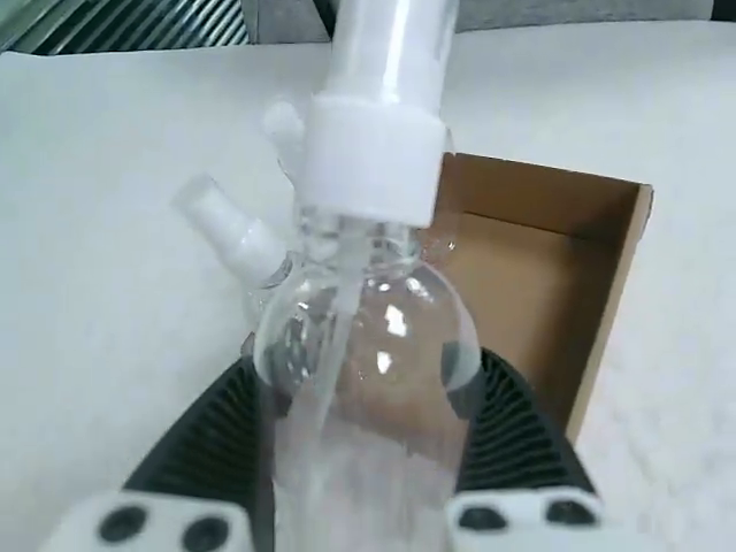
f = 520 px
straight-line distance the surface at <240, 107> to the surface at <28, 357>:
0.260 m
camera depth of the surface at <229, 344>:
0.317 m
line length the surface at <237, 104> to the surface at <530, 349>:
0.342 m
